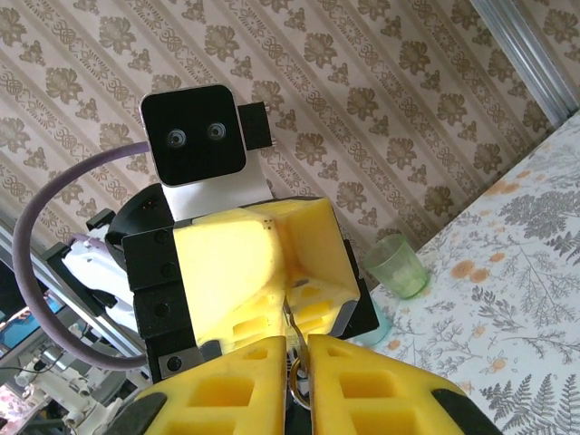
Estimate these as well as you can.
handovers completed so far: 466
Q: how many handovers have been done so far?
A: 466 handovers
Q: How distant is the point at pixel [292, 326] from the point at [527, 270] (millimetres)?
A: 484mm.
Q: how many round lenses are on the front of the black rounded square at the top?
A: there are two.
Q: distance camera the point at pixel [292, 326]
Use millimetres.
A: 97mm.
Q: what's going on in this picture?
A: yellow gripper fingers and another robot arm with yellow fingers meet around a small metal object, beside a table with a patterned cloth and a greenish cup.
